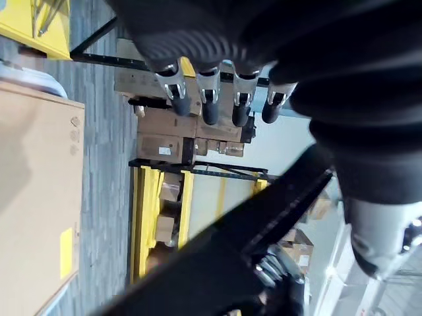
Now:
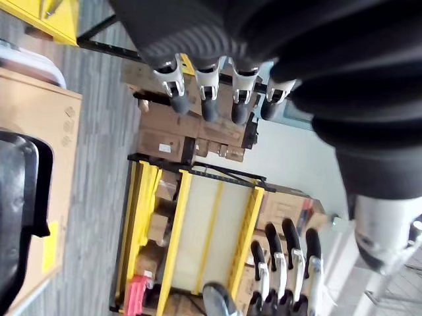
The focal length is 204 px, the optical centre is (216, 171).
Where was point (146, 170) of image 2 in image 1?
[148, 174]
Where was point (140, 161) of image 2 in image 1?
[141, 166]
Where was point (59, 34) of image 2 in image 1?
[52, 50]
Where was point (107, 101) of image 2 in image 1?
[104, 110]
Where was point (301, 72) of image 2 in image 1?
on the gripper
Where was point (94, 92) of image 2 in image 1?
[90, 102]
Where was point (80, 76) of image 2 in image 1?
[76, 88]
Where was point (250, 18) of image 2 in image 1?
on the gripper
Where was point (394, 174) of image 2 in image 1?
on the gripper
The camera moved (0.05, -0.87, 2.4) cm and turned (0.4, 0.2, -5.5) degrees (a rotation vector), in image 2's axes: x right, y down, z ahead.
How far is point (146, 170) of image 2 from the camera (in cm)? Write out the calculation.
Match in image 1: (148, 174)
Lens distortion: small
Corrected for the turn = (148, 174) rotated by (-0.4, -0.2, 5.5) degrees = (147, 169)
Disparity in x = 147 - 146 = 1 px, too small to triangulate
Depth: about 158.5 cm
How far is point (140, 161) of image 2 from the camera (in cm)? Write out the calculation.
Match in image 1: (141, 166)
Lens distortion: small
Corrected for the turn = (141, 166) rotated by (-0.4, -0.2, 5.5) degrees = (141, 160)
Disparity in x = 141 - 140 = 1 px, too small to triangulate
Depth: about 157.7 cm
